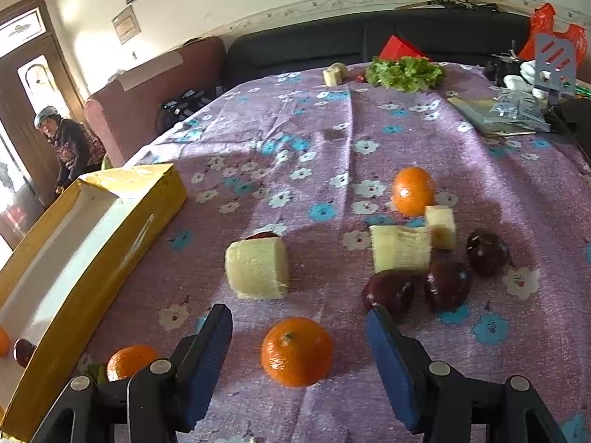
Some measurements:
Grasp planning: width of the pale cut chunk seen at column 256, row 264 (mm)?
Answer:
37mm
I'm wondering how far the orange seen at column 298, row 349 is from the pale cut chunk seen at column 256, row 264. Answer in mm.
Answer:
59mm
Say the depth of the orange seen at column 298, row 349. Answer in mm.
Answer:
123mm
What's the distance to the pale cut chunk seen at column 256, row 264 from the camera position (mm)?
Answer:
164mm
